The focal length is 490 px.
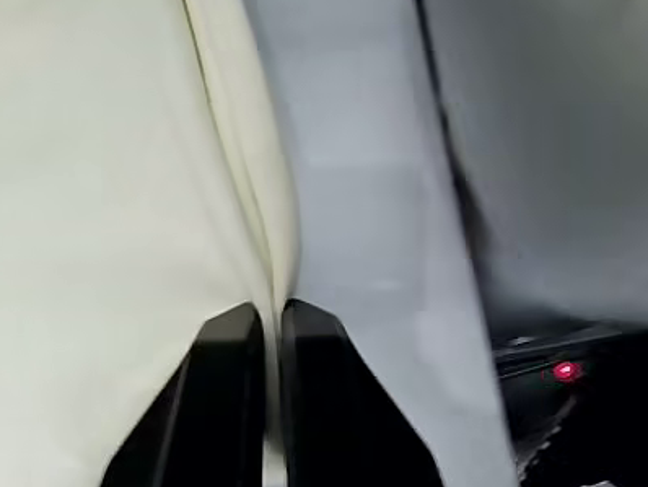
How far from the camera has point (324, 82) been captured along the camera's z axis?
0.136 m

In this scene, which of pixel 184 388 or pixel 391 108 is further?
pixel 391 108

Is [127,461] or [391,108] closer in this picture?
[127,461]

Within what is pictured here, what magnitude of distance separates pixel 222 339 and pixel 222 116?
0.184ft

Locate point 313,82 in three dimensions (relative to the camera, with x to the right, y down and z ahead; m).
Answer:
(-0.003, -0.042, 0.136)

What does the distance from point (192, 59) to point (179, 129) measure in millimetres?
17

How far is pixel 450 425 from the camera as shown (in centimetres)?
11.6

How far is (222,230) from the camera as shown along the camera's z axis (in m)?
0.106

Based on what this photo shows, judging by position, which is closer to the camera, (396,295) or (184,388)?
(184,388)

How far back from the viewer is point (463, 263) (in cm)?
12.3

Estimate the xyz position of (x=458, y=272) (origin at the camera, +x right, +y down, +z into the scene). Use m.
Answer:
(0.033, 0.007, 0.123)

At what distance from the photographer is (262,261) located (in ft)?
0.341

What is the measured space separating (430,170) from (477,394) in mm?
58

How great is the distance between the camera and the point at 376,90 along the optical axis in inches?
5.40

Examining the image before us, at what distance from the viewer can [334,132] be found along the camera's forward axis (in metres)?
0.130

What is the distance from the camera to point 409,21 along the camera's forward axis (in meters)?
0.145

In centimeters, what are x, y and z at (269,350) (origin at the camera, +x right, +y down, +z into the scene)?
(-0.9, 1.9, 8.3)

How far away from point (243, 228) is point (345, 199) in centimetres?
3.0

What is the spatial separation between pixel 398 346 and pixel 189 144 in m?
0.068

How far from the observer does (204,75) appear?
0.388 ft
